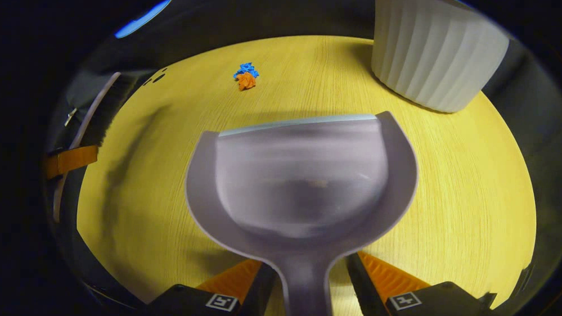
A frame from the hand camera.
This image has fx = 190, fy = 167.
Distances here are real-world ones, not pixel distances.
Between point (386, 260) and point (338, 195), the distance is 8.0 centimeters.
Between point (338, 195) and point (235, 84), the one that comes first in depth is point (338, 195).
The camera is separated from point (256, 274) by 9.8 centimeters.
